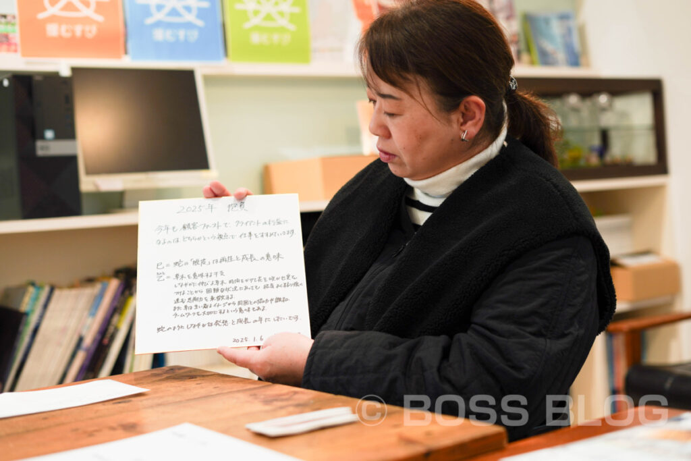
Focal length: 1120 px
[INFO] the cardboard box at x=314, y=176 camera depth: 299 cm
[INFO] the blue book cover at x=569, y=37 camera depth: 380 cm
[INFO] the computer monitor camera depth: 285 cm
